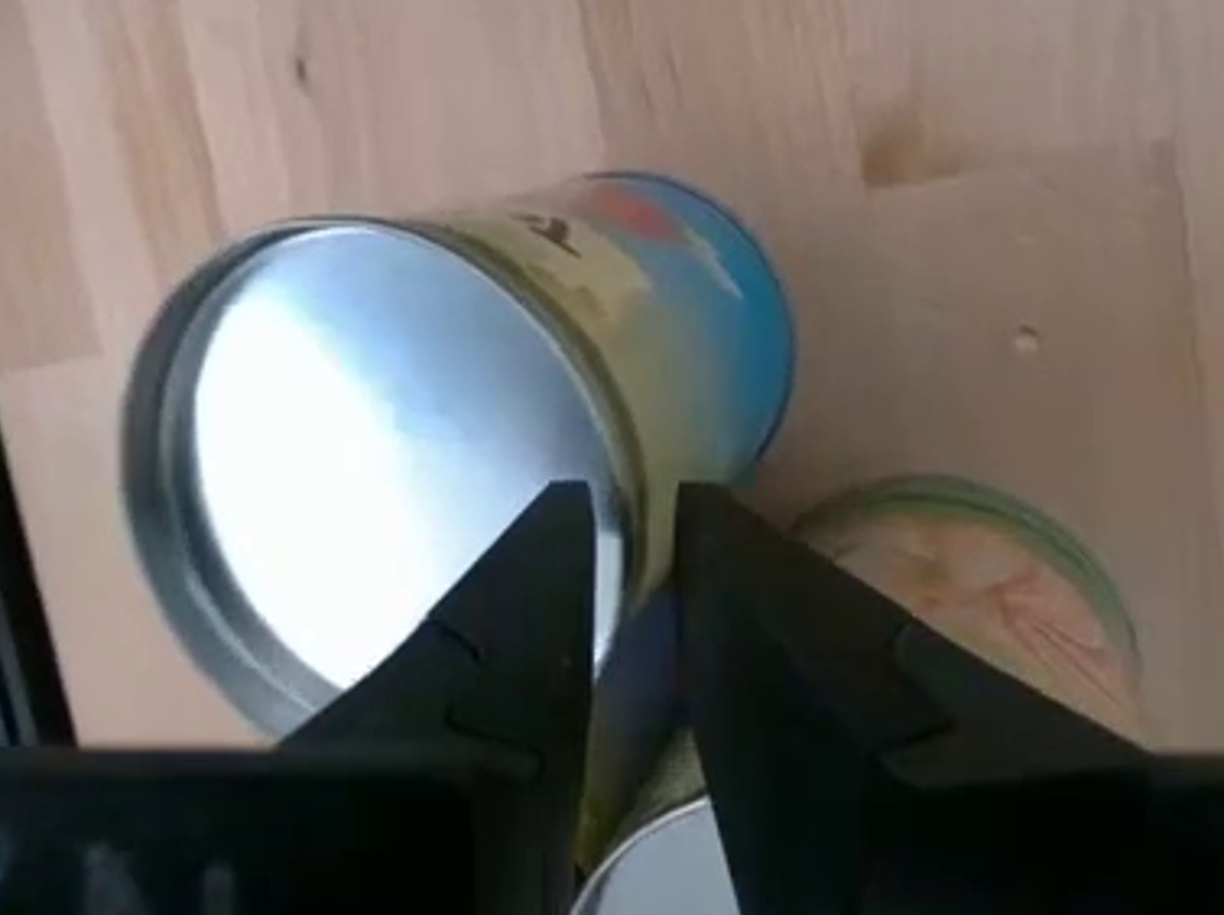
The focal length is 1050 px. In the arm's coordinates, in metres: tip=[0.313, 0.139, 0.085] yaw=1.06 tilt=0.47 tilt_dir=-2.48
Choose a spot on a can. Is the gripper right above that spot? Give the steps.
Can: pixel (956, 549)
Spot straight below the gripper: (738, 441)
Offset right in the picture ≈ 0.026 m
Offset up in the picture ≈ -0.021 m
Picture right, in the arm's axes = (cos(yaw), sin(yaw)) = (cos(1.06), sin(1.06)) = (0.489, 0.872)
Picture up, in the arm's axes = (-sin(yaw), cos(yaw)) = (-0.872, 0.489)
Move = offset right · picture right + offset up · picture up = 0.026 · (0.489, 0.872) + (-0.021) · (-0.872, 0.489) = (0.031, 0.012) m
New position = tip + move = (0.313, 0.139) + (0.031, 0.012) = (0.344, 0.151) m
Length of the move = √(0.031² + 0.012²) = 0.033 m
Lined up (within 0.02 m)? 0.033 ≥ 0.02, so no
